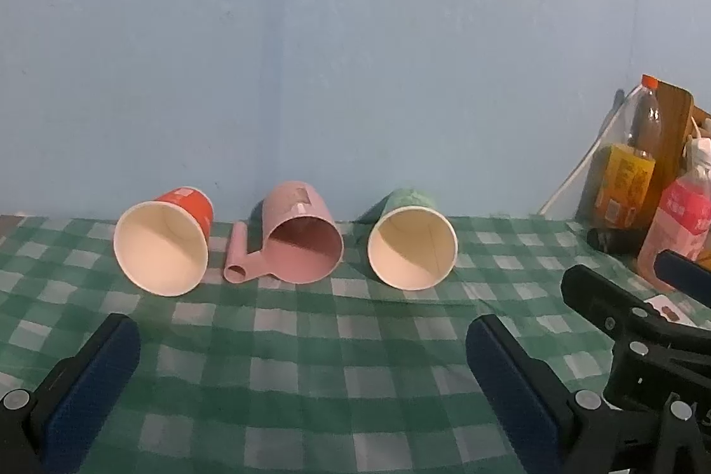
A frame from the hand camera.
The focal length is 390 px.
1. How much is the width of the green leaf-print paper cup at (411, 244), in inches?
approximately 3.4 inches
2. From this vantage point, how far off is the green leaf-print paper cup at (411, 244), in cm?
approximately 39.3 centimeters
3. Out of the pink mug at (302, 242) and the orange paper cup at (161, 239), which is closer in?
the orange paper cup
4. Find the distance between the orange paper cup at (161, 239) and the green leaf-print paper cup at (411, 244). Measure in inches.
approximately 9.9 inches
